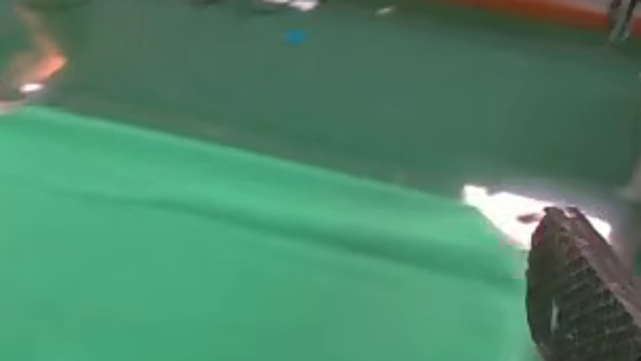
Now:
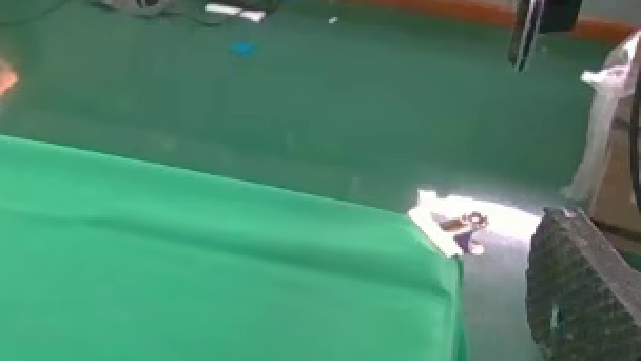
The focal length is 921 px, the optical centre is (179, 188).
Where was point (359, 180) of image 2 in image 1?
[410, 173]
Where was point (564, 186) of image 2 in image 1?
[621, 186]
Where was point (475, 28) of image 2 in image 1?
[531, 24]
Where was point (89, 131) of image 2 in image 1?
[137, 116]
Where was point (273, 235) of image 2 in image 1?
[340, 223]
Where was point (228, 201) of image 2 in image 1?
[293, 187]
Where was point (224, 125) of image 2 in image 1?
[273, 114]
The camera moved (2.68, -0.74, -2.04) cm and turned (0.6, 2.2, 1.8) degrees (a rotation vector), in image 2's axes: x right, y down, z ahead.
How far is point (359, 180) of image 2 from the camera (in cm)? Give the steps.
Same point in image 1: (410, 173)
Lens distortion: small
With the camera's turn undone = (410, 173) rotated by (-0.6, -2.2, -1.8) degrees = (372, 176)
Parallax in x = 372 - 359 = 13 px
Pixels from centre = 372 - 179 = 193 px
Depth = (focal length · move right - pixels from centre · move ahead) / parallax = (921 · 2.68 - 193 · (-2.04)) / 13 = (2468.28 - (-393.72)) / 13 = 2862 / 13 = 220.2 cm
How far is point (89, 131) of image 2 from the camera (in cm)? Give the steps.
Same point in image 1: (137, 116)
Lens distortion: small
With the camera's turn undone = (137, 116) rotated by (-0.6, -2.2, -1.8) degrees = (99, 127)
Parallax in x = 99 - 89 = 10 px
Pixels from centre = 99 - 179 = -80 px
Depth = (focal length · move right - pixels from centre · move ahead) / parallax = (921 · 2.68 - (-80) · (-2.04)) / 10 = (2468.28 - 163.2) / 10 = 2305.08 / 10 = 230.5 cm
